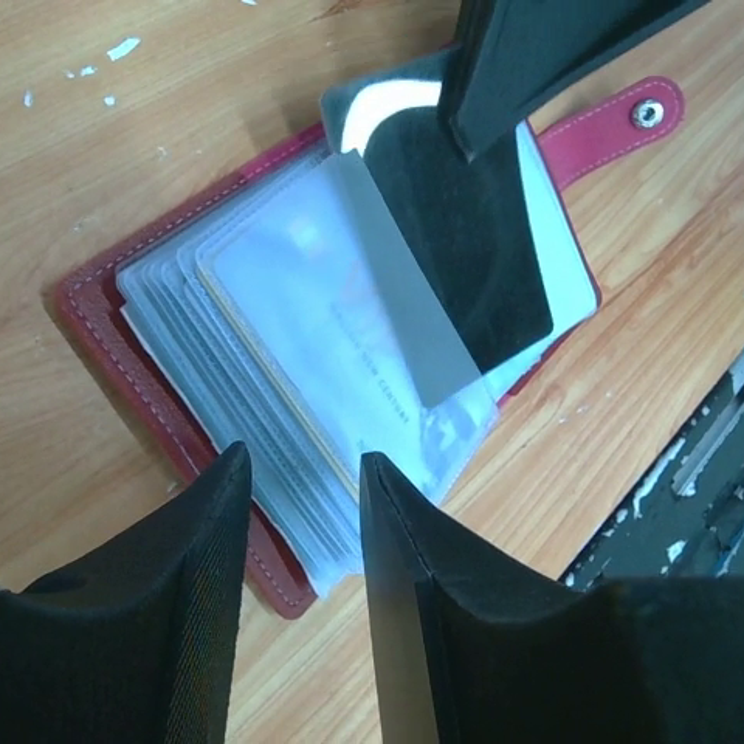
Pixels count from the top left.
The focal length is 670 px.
How far ahead along the tool axis is the card holder at <594, 138> from the TCP? Use a full sentence.
The approach depth from the fingertips to the card holder at <594, 138> is about 13 cm.
Need the left-right offset of the card holder at <594, 138> wrt the fingertips. Use a full sentence.
The left/right displacement of the card holder at <594, 138> relative to the tool tip is 10 cm right.
